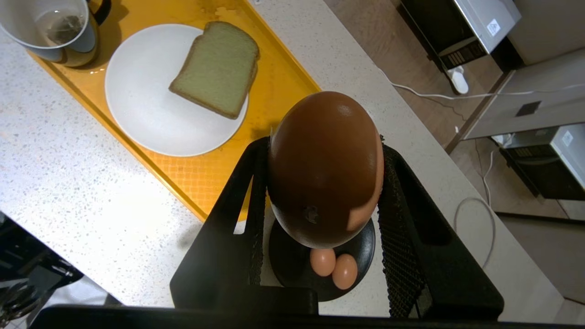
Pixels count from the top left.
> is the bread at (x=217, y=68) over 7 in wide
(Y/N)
N
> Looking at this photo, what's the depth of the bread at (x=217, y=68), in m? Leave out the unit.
0.436
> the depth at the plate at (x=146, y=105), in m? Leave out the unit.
0.436
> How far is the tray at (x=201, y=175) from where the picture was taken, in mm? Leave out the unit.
456
